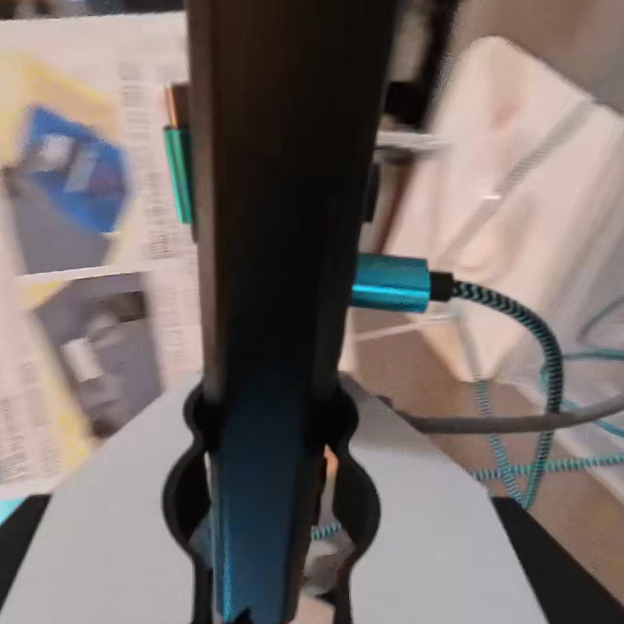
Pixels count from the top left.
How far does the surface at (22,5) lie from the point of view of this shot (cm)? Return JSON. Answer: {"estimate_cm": 37.3}
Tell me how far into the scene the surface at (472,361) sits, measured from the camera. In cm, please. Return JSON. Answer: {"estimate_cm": 52.7}
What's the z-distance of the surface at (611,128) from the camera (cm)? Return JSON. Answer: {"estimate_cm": 41.4}
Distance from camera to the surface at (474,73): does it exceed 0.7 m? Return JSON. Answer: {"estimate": false}
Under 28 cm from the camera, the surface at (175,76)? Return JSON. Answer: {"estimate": false}
